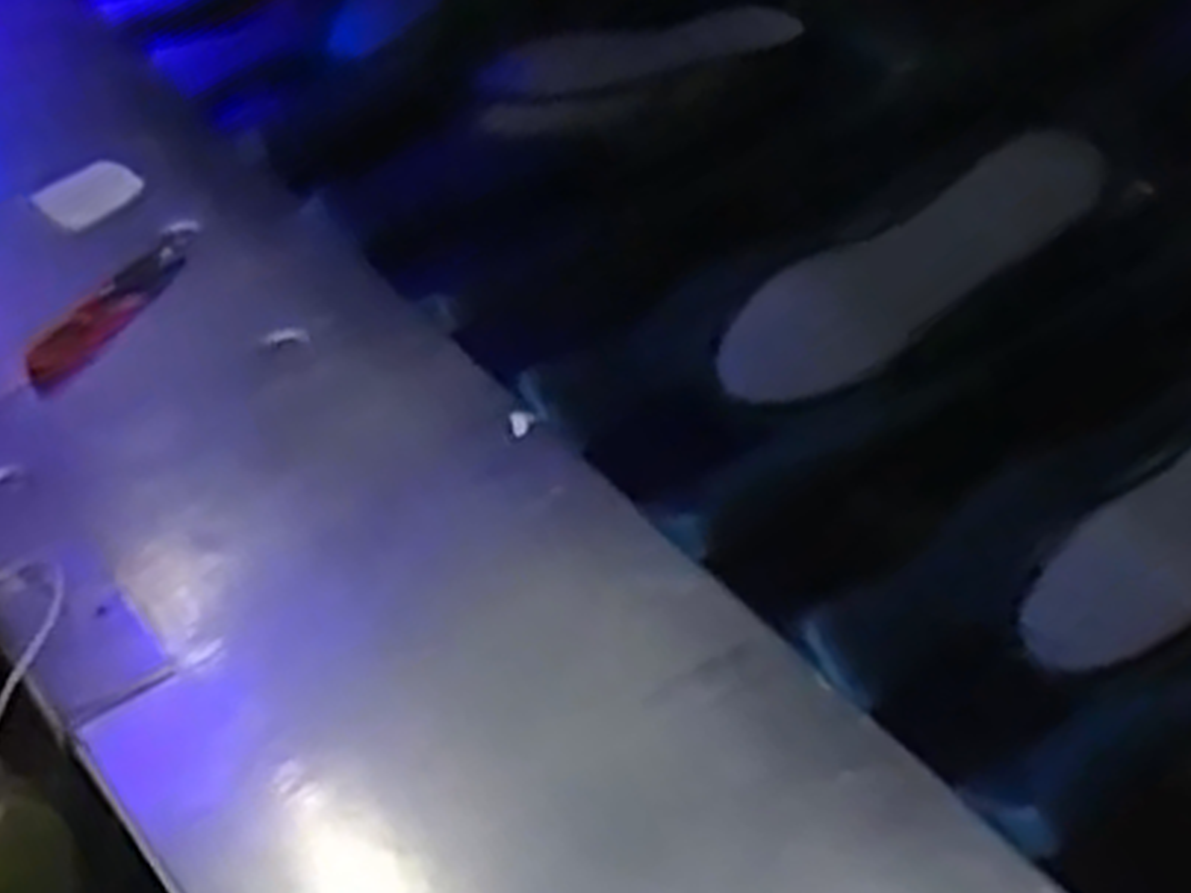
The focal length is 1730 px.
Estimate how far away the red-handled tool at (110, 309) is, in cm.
80.4
